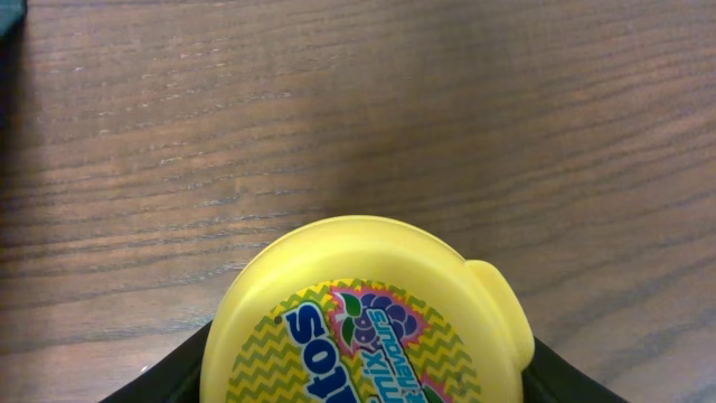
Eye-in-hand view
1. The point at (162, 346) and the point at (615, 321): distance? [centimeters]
18.2cm.
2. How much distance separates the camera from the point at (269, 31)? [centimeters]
16.3cm.
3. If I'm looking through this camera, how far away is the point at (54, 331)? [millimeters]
145mm.
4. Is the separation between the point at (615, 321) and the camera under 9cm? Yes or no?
No.
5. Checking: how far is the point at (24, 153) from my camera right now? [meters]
0.155m.
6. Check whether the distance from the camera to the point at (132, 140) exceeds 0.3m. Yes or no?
No.
